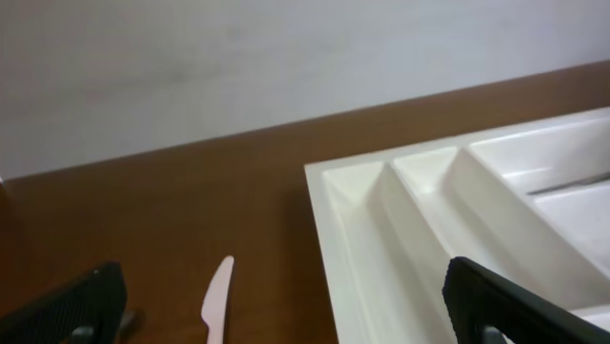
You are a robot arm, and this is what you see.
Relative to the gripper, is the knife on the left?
yes
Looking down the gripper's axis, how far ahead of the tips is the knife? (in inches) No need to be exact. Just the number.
5
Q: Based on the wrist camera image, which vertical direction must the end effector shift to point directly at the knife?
down
